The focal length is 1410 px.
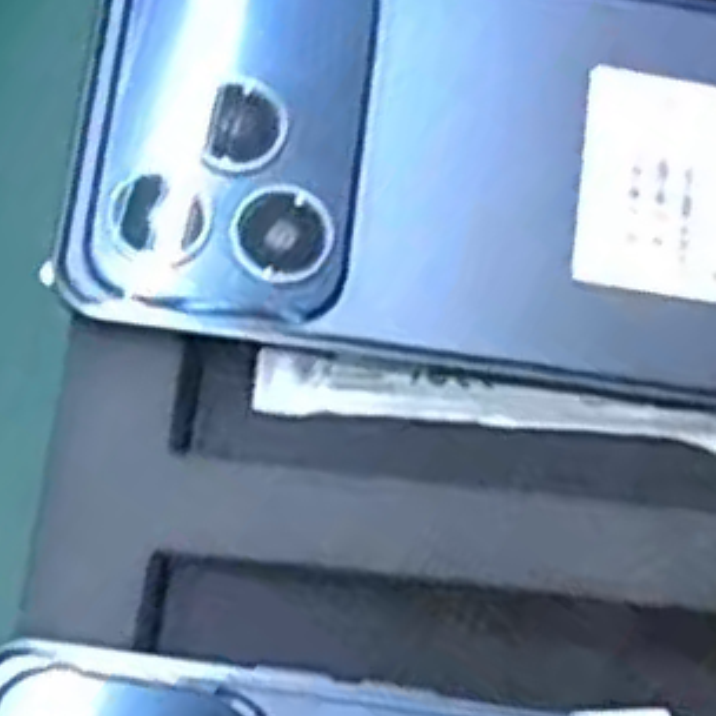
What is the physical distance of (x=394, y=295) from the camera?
23.9cm

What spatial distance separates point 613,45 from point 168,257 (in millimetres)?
89

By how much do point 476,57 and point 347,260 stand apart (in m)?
0.046

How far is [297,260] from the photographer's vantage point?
9.29 inches

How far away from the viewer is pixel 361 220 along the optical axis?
243 millimetres

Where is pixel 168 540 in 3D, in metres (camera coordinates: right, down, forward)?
(-0.031, 0.030, 0.232)

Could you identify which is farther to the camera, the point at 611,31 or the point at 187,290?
the point at 611,31

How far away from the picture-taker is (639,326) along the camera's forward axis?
243 millimetres

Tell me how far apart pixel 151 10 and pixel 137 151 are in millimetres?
27

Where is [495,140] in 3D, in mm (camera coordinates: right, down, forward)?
(24, -39, 251)

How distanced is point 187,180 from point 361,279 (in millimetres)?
33

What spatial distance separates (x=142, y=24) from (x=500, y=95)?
0.209ft

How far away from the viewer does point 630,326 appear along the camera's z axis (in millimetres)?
243

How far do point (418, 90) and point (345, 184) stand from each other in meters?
0.023

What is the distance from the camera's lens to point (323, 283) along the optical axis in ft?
0.774

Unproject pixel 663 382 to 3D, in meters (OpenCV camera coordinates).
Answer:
(0.052, 0.004, 0.240)

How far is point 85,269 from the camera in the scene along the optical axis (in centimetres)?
23.2

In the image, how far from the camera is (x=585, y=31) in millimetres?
254

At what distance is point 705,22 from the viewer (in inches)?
10.09
